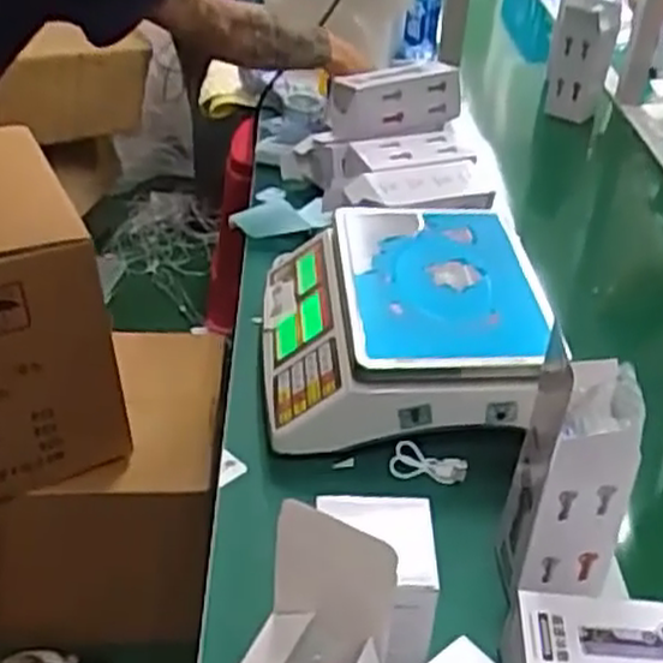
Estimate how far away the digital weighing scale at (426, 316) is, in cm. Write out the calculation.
Edges: (261, 329), (555, 329)
Real size ≈ 29.6 cm
Apparent size = 555 − 261 = 294 px
Focal length ≈ 880 px
Depth = focal length × real size ÷ apparent size = 880 × 29.6 ÷ 294 = 88.6 cm
